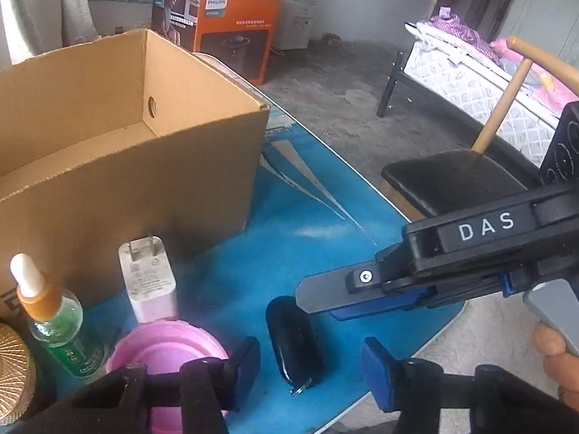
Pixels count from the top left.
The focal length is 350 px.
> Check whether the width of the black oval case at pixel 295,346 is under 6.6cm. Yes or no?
Yes.
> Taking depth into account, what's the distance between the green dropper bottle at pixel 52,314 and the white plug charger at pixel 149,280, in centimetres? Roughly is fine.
6cm.
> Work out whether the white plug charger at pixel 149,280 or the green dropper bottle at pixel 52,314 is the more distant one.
The white plug charger.
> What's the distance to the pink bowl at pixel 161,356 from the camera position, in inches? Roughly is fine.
7in.
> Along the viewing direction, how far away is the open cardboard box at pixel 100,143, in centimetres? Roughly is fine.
30cm.
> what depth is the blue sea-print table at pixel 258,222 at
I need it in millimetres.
282mm.
